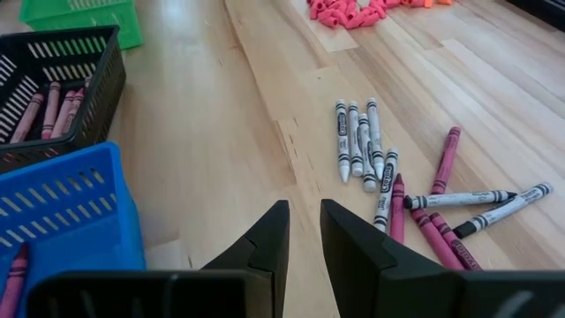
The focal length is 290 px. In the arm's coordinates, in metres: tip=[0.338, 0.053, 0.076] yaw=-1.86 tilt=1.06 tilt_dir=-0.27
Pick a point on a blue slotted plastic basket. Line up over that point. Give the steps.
Blue slotted plastic basket: pixel (69, 211)
Where the gripper would land: (303, 282)
Error right in the image ≈ -0.155 m
Error up in the image ≈ 0.040 m
Image right, in the arm's axes = (cos(yaw), sin(yaw)) = (cos(-1.86), sin(-1.86)) = (-0.285, -0.958)
Image up, in the arm's axes = (-sin(yaw), cos(yaw)) = (0.958, -0.285)
Move = error right × image right + error up × image up = -0.155 × (-0.285, -0.958) + 0.040 × (0.958, -0.285) = (0.082, 0.137) m
New position = tip + move = (0.338, 0.053) + (0.082, 0.137) = (0.420, 0.190) m
Distance to move = √(0.082² + 0.137²) = 0.160 m
Lined up before moving (within 0.02 m)? 0.160 ≥ 0.02, so no
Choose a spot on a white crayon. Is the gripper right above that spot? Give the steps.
White crayon: pixel (369, 179)
Where the gripper would land: (303, 282)
Error right in the image ≈ 0.053 m
Error up in the image ≈ 0.073 m
Image right, in the arm's axes = (cos(yaw), sin(yaw)) = (cos(-1.86), sin(-1.86)) = (-0.285, -0.958)
Image up, in the arm's axes = (-sin(yaw), cos(yaw)) = (0.958, -0.285)
Move = error right × image right + error up × image up = 0.053 × (-0.285, -0.958) + 0.073 × (0.958, -0.285) = (0.055, -0.072) m
New position = tip + move = (0.338, 0.053) + (0.055, -0.072) = (0.393, -0.019) m
Distance to move = √(0.055² + (-0.072)²) = 0.091 m
Lined up (within 0.02 m)? 0.091 ≥ 0.02, so no
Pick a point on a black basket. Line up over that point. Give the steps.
Black basket: pixel (65, 56)
Where the gripper would land: (303, 282)
Error right in the image ≈ -0.230 m
Error up in the image ≈ 0.208 m
Image right, in the arm's axes = (cos(yaw), sin(yaw)) = (cos(-1.86), sin(-1.86)) = (-0.285, -0.958)
Image up, in the arm's axes = (-sin(yaw), cos(yaw)) = (0.958, -0.285)
Move = error right × image right + error up × image up = -0.230 × (-0.285, -0.958) + 0.208 × (0.958, -0.285) = (0.265, 0.161) m
New position = tip + move = (0.338, 0.053) + (0.265, 0.161) = (0.603, 0.214) m
Distance to move = √(0.265² + 0.161²) = 0.310 m
Lined up before moving (within 0.02 m)? 0.310 ≥ 0.02, so no
